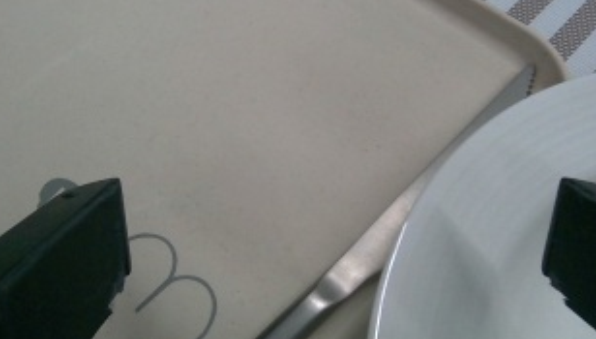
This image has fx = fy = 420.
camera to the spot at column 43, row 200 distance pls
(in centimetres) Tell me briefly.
The depth of the spot at column 43, row 200 is 16.2cm.
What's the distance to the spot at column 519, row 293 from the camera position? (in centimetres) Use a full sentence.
The spot at column 519, row 293 lies at roughly 12.4cm from the camera.
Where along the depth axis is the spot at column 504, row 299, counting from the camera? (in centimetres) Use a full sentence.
From the viewpoint of this photo, the spot at column 504, row 299 is 11.9cm away.
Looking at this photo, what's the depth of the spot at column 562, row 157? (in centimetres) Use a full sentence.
From where the picture was taken, the spot at column 562, row 157 is about 12.7cm away.
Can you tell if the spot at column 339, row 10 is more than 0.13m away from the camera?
yes
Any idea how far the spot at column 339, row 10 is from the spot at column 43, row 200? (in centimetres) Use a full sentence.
The direct distance between the spot at column 339, row 10 and the spot at column 43, row 200 works out to 15.0cm.
